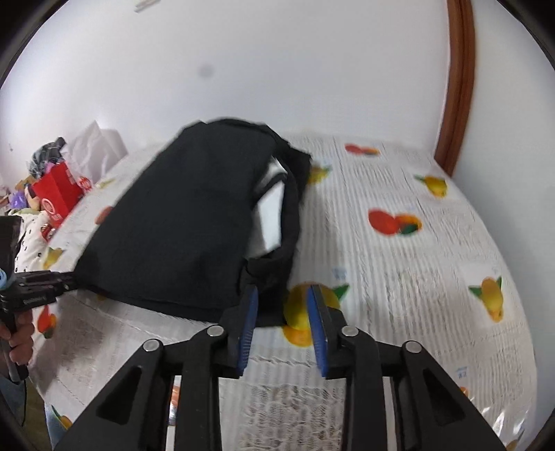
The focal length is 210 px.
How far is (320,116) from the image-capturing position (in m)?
0.489

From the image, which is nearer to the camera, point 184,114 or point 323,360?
point 323,360

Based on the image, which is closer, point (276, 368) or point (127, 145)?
point (276, 368)

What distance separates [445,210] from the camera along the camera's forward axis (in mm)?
276

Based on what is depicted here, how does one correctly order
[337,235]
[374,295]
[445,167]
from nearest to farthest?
1. [374,295]
2. [337,235]
3. [445,167]

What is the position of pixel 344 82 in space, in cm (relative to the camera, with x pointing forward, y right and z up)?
(41.8, 15.3, 37.0)

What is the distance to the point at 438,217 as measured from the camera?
0.265 meters

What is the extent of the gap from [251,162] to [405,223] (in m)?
0.221

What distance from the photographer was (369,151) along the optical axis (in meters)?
0.421

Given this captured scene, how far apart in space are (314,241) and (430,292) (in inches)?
5.88

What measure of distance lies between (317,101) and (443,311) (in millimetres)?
513

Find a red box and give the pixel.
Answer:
(58, 194)

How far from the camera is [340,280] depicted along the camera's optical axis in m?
0.210

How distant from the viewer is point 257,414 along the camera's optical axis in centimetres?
12.4

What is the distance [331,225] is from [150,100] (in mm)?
626

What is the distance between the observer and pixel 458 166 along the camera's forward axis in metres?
0.425

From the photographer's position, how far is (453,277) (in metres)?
0.195

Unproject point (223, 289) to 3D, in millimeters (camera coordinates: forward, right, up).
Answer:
(163, -47, -45)
